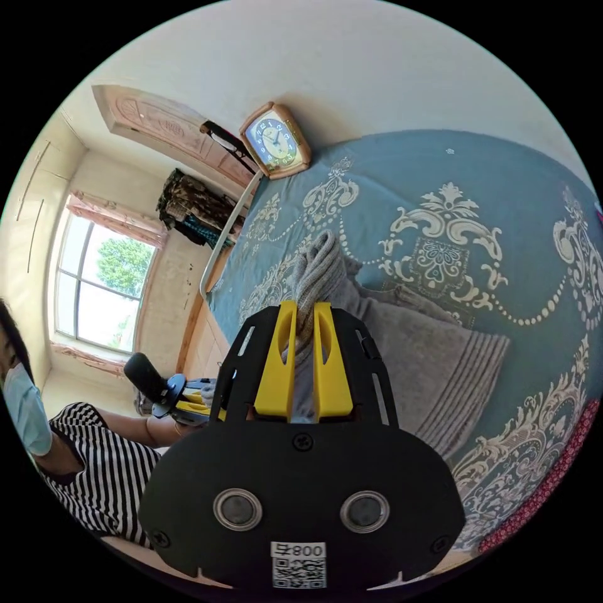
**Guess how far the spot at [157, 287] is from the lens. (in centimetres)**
228.1 centimetres

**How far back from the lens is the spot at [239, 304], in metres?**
0.688 metres

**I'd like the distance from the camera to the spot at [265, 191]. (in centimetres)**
83.8 centimetres

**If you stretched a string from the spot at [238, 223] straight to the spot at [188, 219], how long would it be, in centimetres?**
64.6 centimetres

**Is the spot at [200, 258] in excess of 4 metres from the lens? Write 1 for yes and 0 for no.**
0

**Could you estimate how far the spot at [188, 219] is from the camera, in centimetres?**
169.0 centimetres

